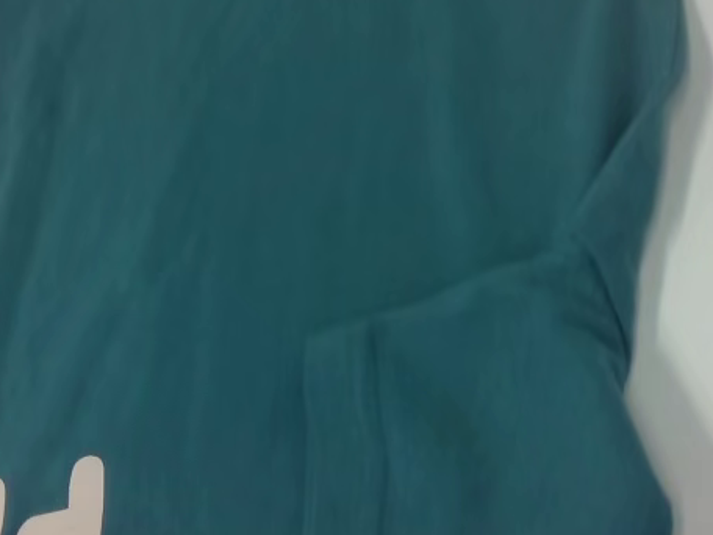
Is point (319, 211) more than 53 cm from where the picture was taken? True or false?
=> false
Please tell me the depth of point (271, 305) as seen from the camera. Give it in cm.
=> about 29.0 cm
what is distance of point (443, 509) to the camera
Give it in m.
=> about 0.237 m
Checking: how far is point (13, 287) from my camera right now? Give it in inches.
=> about 13.3 in
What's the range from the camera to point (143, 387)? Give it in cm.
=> about 29.5 cm
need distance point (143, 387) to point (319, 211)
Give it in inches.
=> about 3.1 in
